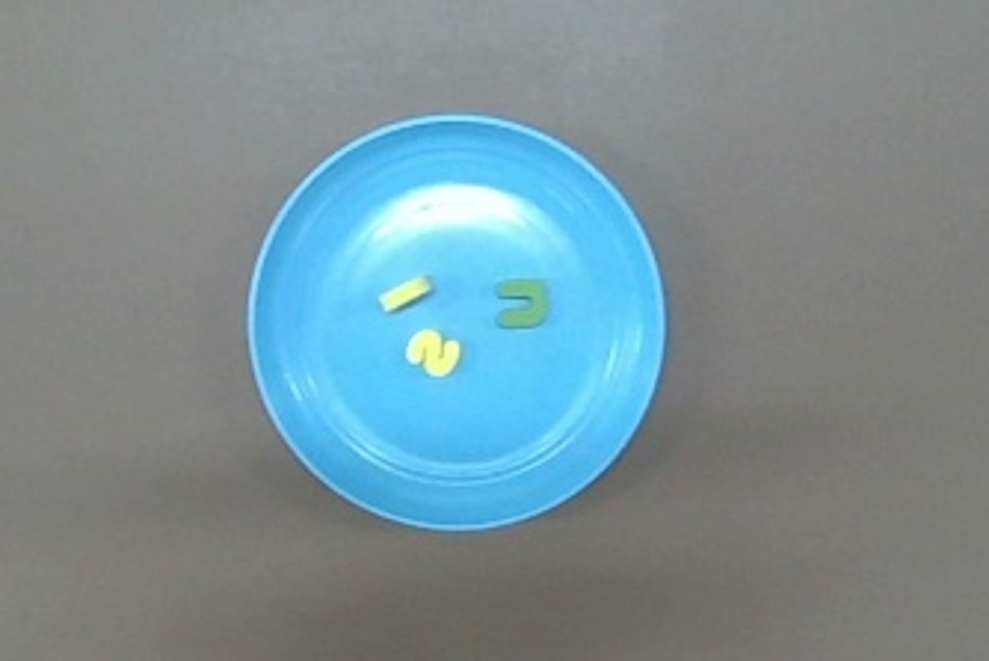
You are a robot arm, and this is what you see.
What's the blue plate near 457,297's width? about 19.8 centimeters
